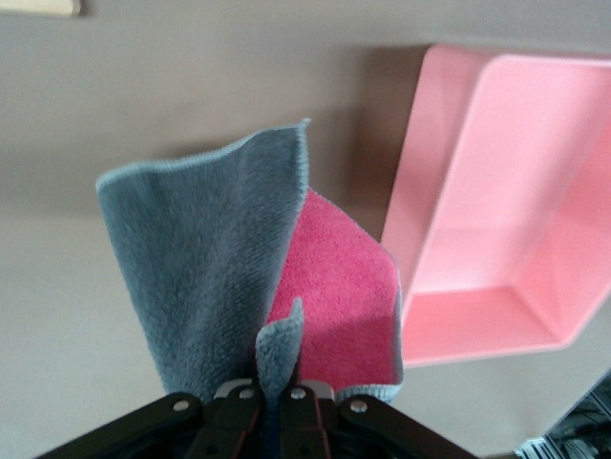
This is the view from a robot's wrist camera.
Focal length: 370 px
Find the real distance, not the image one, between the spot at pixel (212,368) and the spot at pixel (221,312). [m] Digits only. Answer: 0.02
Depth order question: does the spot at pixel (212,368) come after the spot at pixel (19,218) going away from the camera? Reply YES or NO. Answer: NO.
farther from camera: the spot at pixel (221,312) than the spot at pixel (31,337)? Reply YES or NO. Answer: NO.
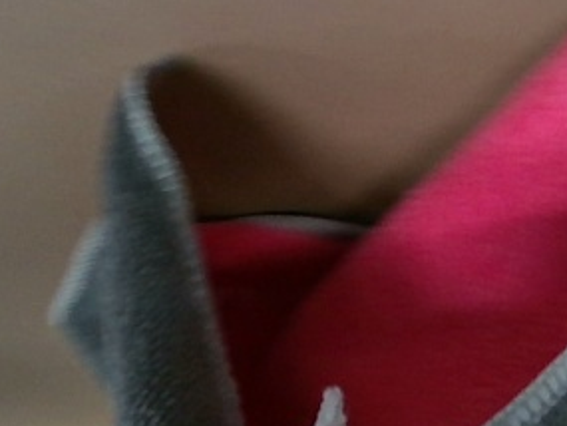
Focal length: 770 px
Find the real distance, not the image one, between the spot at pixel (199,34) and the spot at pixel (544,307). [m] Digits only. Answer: 0.12
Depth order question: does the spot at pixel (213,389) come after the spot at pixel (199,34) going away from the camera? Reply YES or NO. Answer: NO.
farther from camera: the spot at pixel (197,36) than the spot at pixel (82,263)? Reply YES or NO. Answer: NO.
